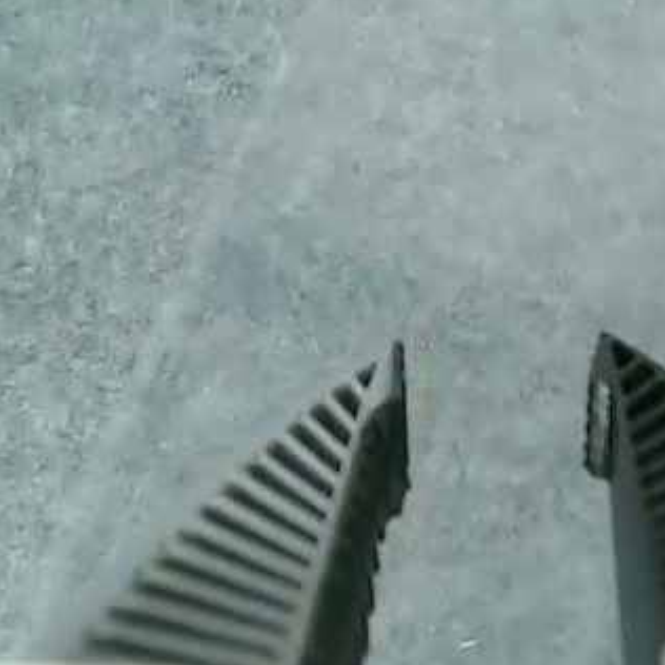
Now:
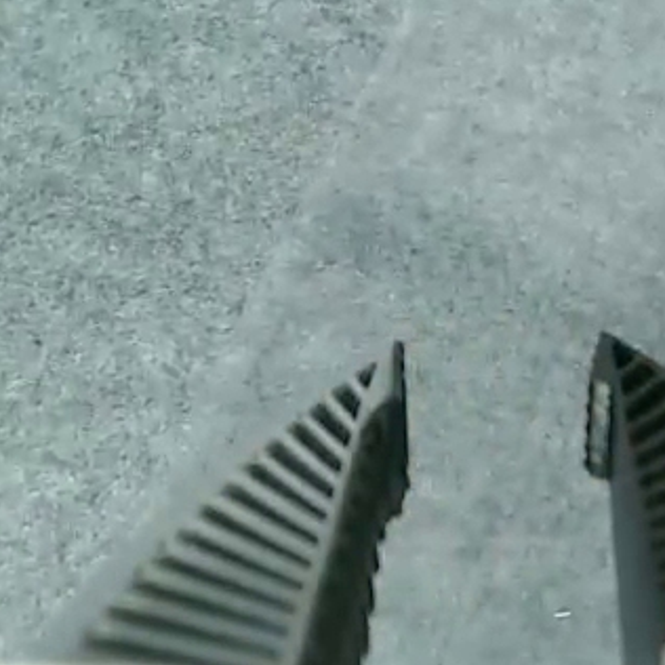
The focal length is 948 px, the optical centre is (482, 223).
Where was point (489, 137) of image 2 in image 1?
[370, 177]
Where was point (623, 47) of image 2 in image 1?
[497, 80]
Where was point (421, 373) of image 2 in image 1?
hidden
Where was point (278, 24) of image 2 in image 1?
[155, 79]
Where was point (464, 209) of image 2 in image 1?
[350, 249]
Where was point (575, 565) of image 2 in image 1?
[479, 591]
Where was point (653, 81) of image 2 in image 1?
[527, 110]
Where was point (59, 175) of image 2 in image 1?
out of view
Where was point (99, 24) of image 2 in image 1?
out of view
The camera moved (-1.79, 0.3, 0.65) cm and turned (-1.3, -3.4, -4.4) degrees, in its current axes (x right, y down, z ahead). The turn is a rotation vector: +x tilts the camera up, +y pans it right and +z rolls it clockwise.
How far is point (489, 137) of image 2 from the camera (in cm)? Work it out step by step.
Same point in image 1: (370, 177)
Lens distortion: small
Corrected for the turn = (370, 177) rotated by (1.3, 3.4, 4.4) degrees = (431, 149)
Disparity in x = 431 − 489 = -58 px
Pixels from centre = 431 − 482 = -51 px
Depth = (focal length × move right − pixels from centre × move ahead) / disparity = (948 × (-1.79) − (-51) × 0.65) / (-58) = (-1696.92 − (-33.15)) / (-58) = -1663.77 / (-58) = 28.7 cm
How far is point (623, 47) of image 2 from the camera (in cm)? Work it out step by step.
Same point in image 1: (497, 80)
Lens distortion: small
Corrected for the turn = (497, 80) rotated by (1.3, 3.4, 4.4) degrees = (565, 61)
Disparity in x = 565 − 623 = -58 px
Pixels from centre = 565 − 482 = 83 px
Depth = (focal length × move right − pixels from centre × move ahead) / disparity = (948 × (-1.79) − 83 × 0.65) / (-58) = (-1696.92 − 53.95) / (-58) = -1750.87 / (-58) = 30.2 cm
